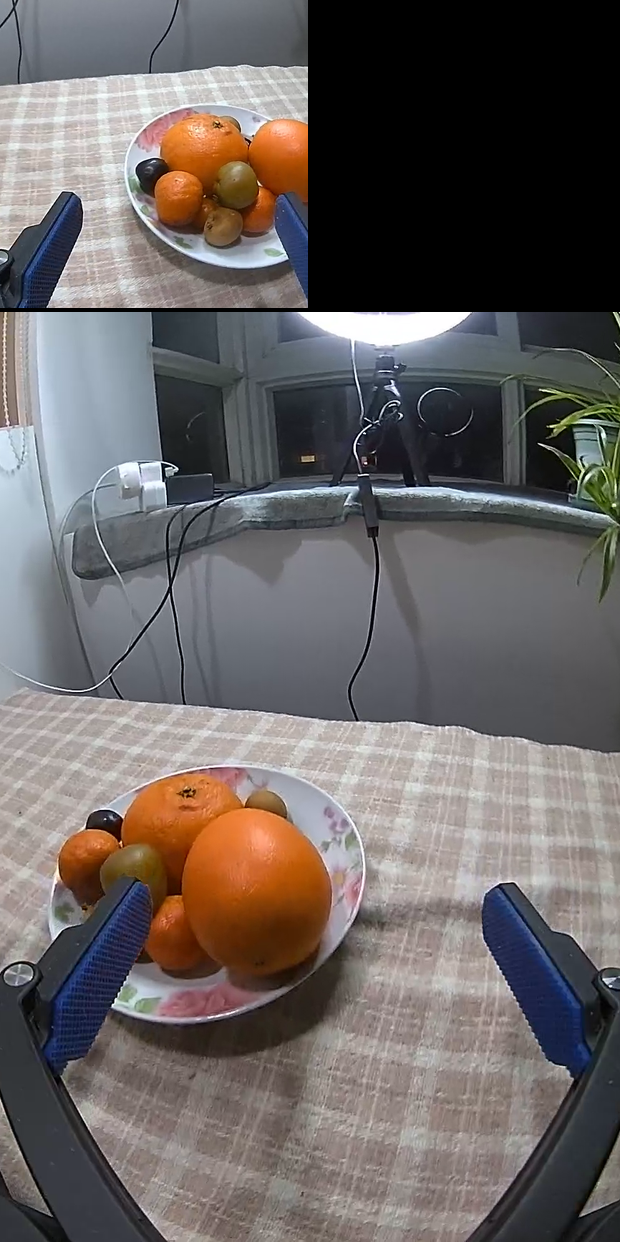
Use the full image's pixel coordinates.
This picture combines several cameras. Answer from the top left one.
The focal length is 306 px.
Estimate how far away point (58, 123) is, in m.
0.312
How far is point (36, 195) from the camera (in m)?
0.240
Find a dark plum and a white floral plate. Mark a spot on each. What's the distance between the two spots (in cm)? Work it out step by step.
Dark plum: at (150, 172), depth ≈ 22.1 cm
White floral plate: at (235, 254), depth ≈ 19.4 cm
Difference across the image ≈ 8.1 cm
Depth difference = 22.1 - 19.4 = 2.7 cm
Total distance = √(difference across the image² + depth difference²) = √(8.1² + 2.7²) = 8.5 cm
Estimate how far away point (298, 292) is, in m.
0.193
